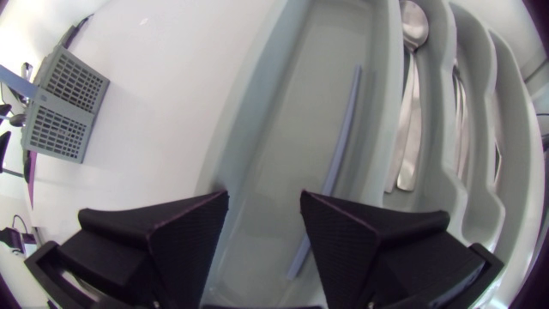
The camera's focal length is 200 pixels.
* **the matching utensil at column 345, row 132 distance from viewpoint:** 5 in
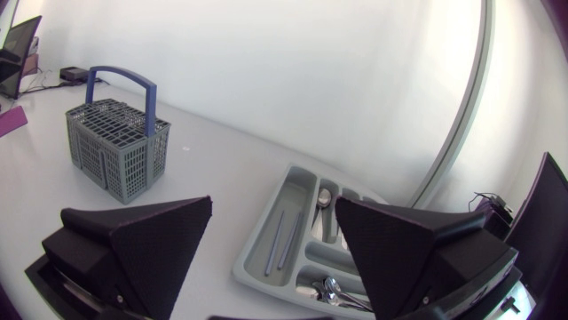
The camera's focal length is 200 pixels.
* **the surface at column 360, row 164 distance from viewpoint:** 32 in
